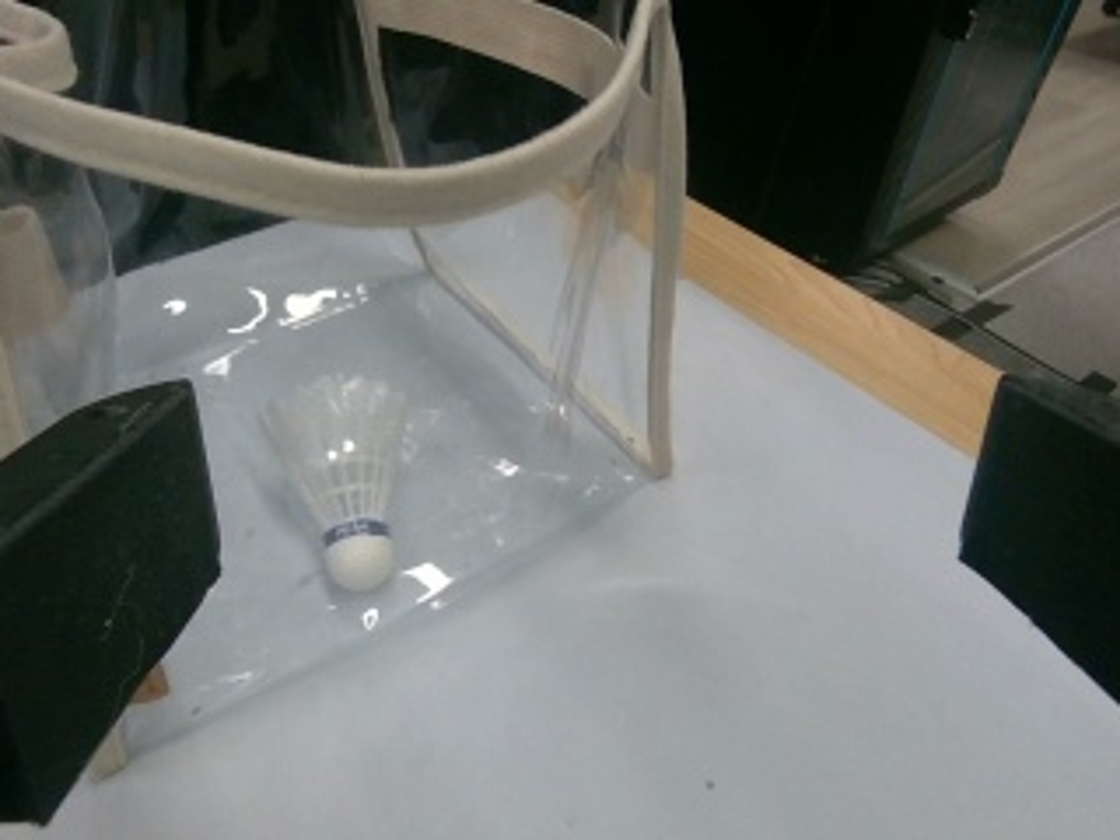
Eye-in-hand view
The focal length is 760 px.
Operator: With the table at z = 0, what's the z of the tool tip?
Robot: ~0.178 meters
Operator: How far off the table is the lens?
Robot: ~0.263 meters
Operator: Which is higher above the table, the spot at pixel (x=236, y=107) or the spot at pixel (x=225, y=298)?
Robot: The spot at pixel (x=236, y=107)
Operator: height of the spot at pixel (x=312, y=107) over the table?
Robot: ~0.104 meters
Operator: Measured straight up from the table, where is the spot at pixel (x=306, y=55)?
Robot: ~0.130 meters
